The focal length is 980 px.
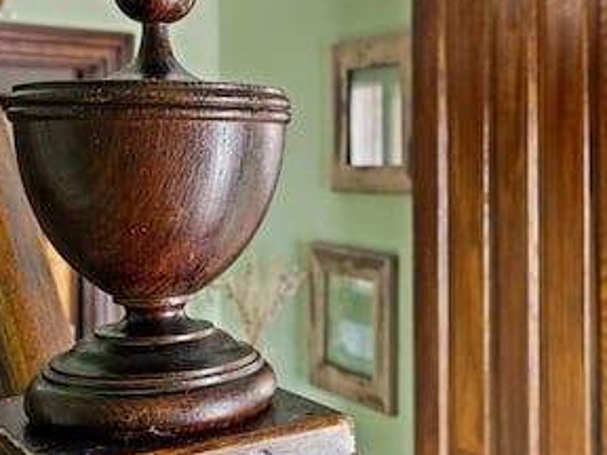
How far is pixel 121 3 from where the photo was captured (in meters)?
0.51

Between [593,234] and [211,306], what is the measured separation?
195 cm

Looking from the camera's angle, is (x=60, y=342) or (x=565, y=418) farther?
(x=565, y=418)

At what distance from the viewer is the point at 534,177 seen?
207 cm

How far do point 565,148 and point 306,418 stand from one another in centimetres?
160

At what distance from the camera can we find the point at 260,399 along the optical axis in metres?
0.51

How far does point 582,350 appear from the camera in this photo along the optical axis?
200cm

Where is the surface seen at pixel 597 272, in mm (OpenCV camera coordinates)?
(602, 95, 1951)

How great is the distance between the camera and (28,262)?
824mm

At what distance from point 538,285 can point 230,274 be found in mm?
1681

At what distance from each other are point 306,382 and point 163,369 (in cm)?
286

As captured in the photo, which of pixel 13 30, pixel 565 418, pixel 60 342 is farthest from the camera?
pixel 13 30

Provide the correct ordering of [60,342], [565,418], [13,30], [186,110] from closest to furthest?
1. [186,110]
2. [60,342]
3. [565,418]
4. [13,30]

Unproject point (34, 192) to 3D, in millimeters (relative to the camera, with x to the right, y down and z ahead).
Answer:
(-130, -18, 502)

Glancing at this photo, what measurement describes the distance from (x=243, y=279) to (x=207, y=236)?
2995 mm

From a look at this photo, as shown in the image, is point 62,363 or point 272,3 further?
point 272,3

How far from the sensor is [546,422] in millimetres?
2088

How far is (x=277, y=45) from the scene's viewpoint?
132 inches

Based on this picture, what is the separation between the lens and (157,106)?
18.1 inches

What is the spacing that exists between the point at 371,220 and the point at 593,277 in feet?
3.42

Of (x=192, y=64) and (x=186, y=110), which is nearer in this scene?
(x=186, y=110)

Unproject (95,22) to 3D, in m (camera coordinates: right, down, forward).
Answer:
(-0.70, -0.71, 3.46)

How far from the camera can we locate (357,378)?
301 centimetres
